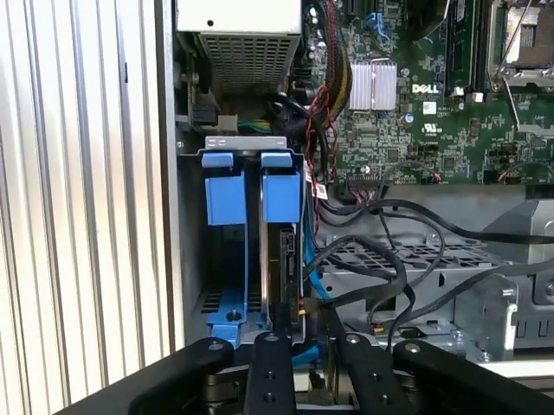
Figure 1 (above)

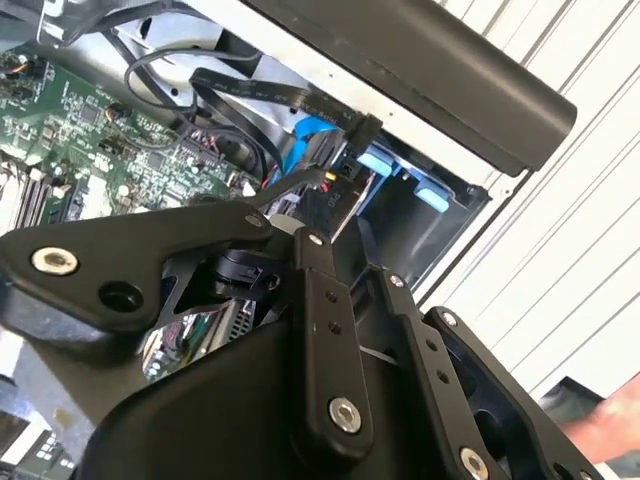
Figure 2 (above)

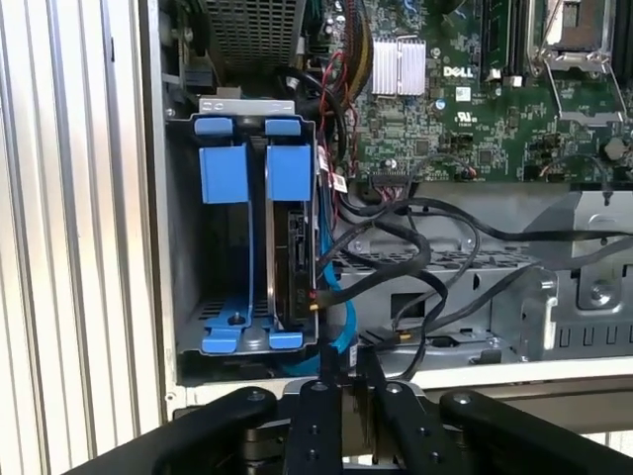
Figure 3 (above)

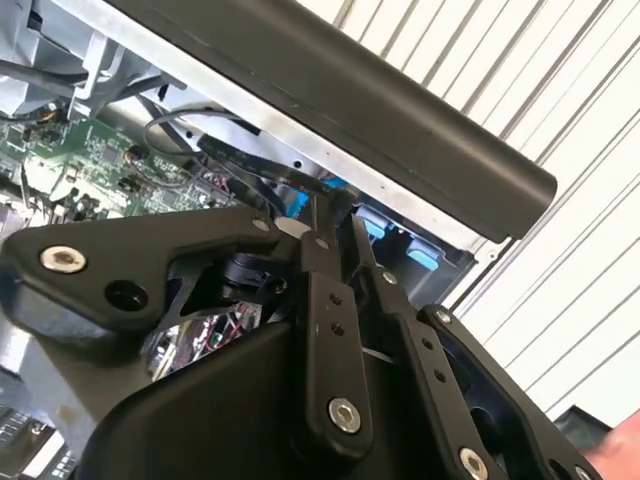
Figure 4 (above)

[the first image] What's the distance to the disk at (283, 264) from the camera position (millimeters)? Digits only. 200
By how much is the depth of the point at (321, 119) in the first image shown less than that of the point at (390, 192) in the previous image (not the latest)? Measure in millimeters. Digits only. 63
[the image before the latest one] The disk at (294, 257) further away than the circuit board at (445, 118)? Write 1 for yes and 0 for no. 0
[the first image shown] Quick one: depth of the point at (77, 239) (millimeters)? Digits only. 331
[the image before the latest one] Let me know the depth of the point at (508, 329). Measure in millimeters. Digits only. 250
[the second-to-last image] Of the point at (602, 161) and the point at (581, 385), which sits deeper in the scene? point at (602, 161)
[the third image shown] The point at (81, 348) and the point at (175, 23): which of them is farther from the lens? point at (81, 348)
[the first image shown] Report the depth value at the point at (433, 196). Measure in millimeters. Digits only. 355
